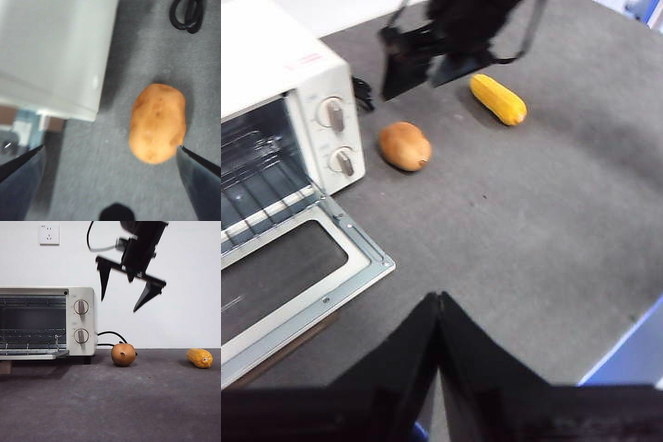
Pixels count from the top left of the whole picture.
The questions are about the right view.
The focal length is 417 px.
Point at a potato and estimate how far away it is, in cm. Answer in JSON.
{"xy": [403, 146], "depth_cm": 59.4}
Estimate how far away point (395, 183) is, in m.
0.622
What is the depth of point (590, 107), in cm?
73.8
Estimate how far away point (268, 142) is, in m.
0.583
